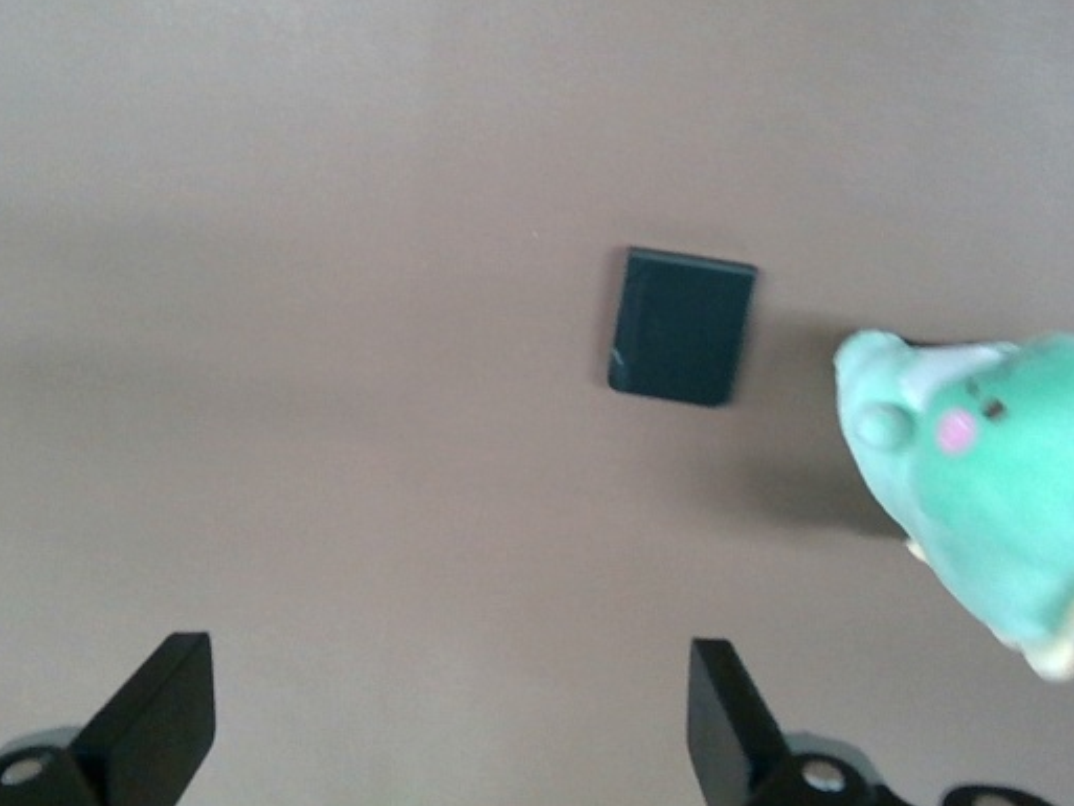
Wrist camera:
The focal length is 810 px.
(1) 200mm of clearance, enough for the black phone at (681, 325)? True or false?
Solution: True.
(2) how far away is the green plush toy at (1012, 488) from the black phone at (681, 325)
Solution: approx 202mm
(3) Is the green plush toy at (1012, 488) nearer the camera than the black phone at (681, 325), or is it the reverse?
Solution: Closer: the green plush toy
